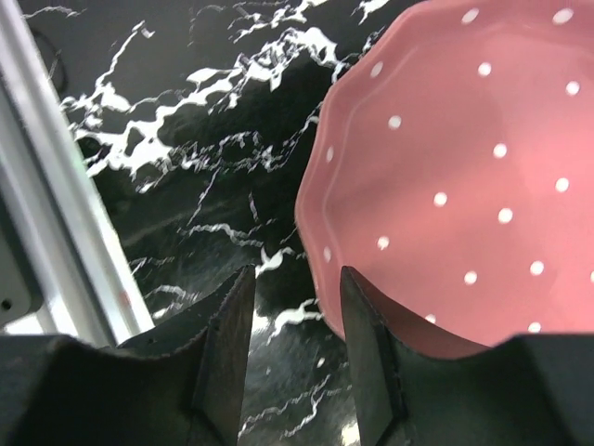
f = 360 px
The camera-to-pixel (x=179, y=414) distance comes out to 6.1 centimetres.
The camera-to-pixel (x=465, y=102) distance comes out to 17.0 centimetres.
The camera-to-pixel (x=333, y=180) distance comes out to 17.2 centimetres.
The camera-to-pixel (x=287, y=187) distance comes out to 20.6 centimetres.
